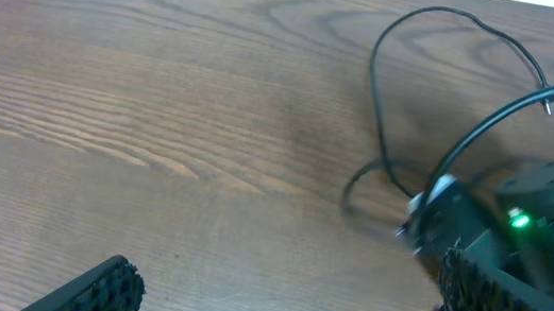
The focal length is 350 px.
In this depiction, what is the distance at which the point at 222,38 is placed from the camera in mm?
458

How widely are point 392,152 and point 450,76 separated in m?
0.13

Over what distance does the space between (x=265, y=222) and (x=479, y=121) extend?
0.28 m

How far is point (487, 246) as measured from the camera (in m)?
0.24

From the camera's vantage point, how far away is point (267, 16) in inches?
18.53

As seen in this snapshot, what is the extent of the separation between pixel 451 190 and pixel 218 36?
1.136 ft

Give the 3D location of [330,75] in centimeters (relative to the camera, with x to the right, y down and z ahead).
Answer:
(6.7, -10.0, 43.2)

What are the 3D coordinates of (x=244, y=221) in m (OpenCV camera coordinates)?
(-0.035, 0.070, 0.368)

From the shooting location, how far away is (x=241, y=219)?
1.211 ft

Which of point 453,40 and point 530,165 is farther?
point 453,40

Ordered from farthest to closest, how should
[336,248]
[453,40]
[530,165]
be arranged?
1. [453,40]
2. [530,165]
3. [336,248]

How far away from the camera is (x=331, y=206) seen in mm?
371

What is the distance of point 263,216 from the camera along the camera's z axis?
36.9cm

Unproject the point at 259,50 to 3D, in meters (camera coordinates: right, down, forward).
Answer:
(-0.022, -0.137, 0.450)

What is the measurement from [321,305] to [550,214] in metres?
0.23

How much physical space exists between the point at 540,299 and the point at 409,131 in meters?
0.35

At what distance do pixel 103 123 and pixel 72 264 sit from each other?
161 millimetres

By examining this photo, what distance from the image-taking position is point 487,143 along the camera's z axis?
39.1 cm

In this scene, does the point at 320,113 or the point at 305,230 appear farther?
the point at 320,113

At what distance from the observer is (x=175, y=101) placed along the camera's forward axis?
1.392ft

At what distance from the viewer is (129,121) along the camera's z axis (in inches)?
16.38

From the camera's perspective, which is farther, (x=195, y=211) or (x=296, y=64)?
(x=296, y=64)

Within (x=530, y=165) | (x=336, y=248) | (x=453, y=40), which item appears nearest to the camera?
(x=336, y=248)
